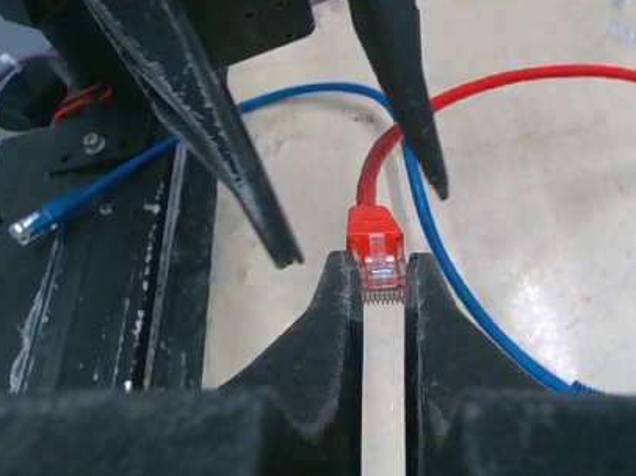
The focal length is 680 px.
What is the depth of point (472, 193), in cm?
35.3
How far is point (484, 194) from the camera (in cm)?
35.0
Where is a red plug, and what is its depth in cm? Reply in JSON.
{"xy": [373, 238], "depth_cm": 15.5}
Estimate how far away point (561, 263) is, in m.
0.316
